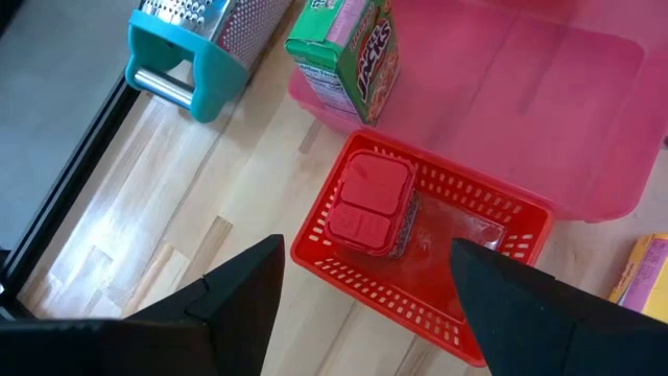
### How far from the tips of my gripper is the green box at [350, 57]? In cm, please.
15.8

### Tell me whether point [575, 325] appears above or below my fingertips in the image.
below

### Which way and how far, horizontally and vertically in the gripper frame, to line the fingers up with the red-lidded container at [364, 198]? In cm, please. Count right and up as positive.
[0.8, -2.5]

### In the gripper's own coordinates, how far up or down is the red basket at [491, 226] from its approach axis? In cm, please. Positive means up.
-6.4

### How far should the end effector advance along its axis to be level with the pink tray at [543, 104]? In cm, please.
19.9

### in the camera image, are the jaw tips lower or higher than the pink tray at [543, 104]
lower

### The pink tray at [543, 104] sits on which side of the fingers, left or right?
right

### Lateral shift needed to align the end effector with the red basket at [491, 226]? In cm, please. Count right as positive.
11.4

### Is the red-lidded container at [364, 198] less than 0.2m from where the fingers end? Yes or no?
yes

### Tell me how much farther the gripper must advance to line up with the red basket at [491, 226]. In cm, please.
15.1

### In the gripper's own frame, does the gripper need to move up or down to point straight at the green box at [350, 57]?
up

